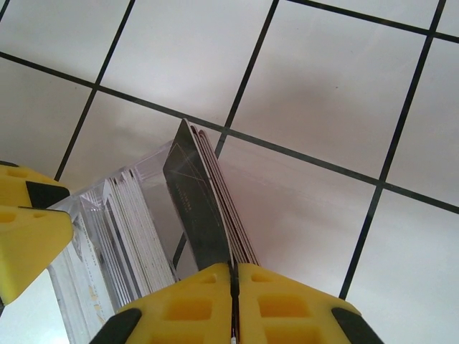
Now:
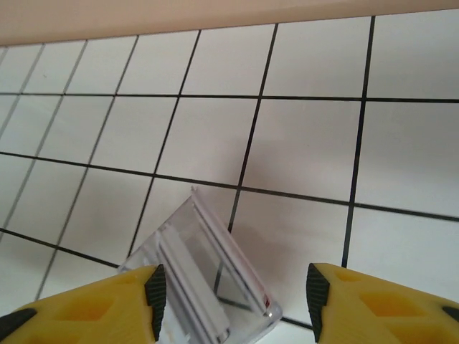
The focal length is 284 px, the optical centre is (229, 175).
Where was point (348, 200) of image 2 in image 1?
[377, 177]
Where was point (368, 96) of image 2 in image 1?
[438, 31]
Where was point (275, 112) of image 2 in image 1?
[298, 25]
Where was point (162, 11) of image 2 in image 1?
out of view
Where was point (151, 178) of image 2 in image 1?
[92, 90]
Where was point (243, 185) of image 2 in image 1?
[232, 128]
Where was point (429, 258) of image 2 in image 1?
out of view
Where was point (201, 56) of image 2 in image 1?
out of view
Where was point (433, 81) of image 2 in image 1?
out of view
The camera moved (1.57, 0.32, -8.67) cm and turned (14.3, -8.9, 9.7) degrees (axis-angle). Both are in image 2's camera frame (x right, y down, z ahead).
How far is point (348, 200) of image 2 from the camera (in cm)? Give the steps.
Same point in image 1: (377, 177)
Lens distortion: small
Corrected for the turn = (377, 177) rotated by (-14.3, 8.9, -9.7) degrees = (447, 220)
Disparity in x = 447 − 348 = 99 px
Pixels from centre = 447 − 229 = 218 px
Depth = (focal length × move right − pixels from centre × move ahead) ÷ disparity = (284 × 1.57 − 218 × (-8.67)) ÷ 99 = (445.88 − (-1890.06)) ÷ 99 = 2335.94 ÷ 99 = 23.6 cm
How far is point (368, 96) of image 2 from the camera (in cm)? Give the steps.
Same point in image 1: (438, 31)
Lens distortion: small
Corrected for the turn = (438, 31) rotated by (-14.3, 8.9, -9.7) degrees = (463, 64)
Disparity in x = 463 − 368 = 95 px
Pixels from centre = 463 − 229 = 234 px
Depth = (focal length × move right − pixels from centre × move ahead) ÷ disparity = (284 × 1.57 − 234 × (-8.67)) ÷ 95 = (445.88 − (-2028.78)) ÷ 95 = 2474.66 ÷ 95 = 26.0 cm
